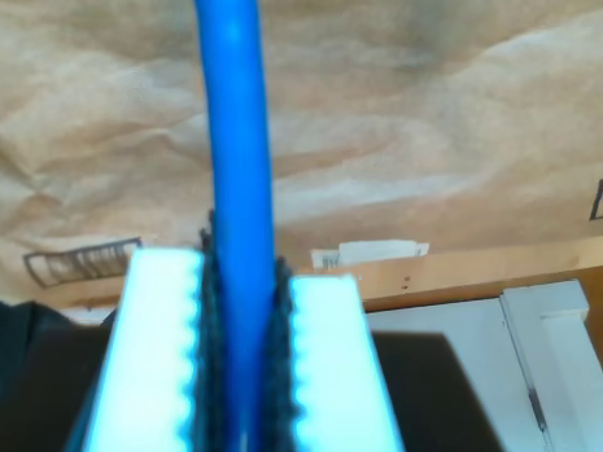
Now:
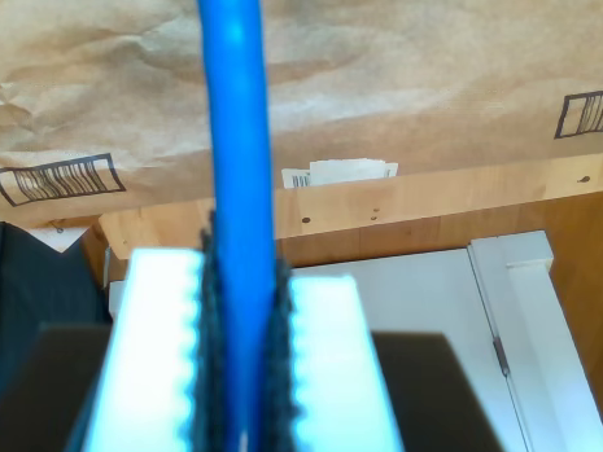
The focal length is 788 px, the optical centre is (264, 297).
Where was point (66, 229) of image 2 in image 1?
[95, 308]
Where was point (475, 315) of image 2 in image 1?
[509, 366]
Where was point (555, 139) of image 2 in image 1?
[590, 220]
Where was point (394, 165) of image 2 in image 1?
[425, 244]
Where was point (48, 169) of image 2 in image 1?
[79, 253]
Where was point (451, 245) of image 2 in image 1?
[483, 296]
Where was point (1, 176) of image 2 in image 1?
[33, 261]
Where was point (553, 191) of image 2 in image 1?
[587, 260]
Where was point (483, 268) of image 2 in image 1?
[516, 318]
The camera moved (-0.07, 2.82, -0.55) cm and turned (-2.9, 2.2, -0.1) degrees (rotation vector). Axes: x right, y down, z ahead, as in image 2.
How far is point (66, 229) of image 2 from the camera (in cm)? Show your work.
Match in image 1: (95, 308)
Lens distortion: small
Without the rotation = (95, 308) rotated by (2.9, -2.2, 0.1) degrees = (63, 268)
Parallax in y = 268 - 229 = 39 px
Pixels from centre = 268 - 297 = -29 px
Depth = (focal length * move down - pixels from centre * move ahead) / parallax = (788 * 2.82 - (-29) * (-0.55)) / 39 = (2222.16 - 15.95) / 39 = 2206.21 / 39 = 56.6 cm
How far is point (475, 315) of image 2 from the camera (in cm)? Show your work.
Match in image 1: (509, 366)
Lens distortion: small
Without the rotation = (509, 366) rotated by (2.9, -2.2, 0.1) degrees = (475, 326)
Parallax in y = 326 - 315 = 11 px
Pixels from centre = 326 - 297 = 29 px
Depth = (focal length * move down - pixels from centre * move ahead) / parallax = (788 * 2.82 - 29 * (-0.55)) / 11 = (2222.16 - (-15.95)) / 11 = 2238.11 / 11 = 203.5 cm
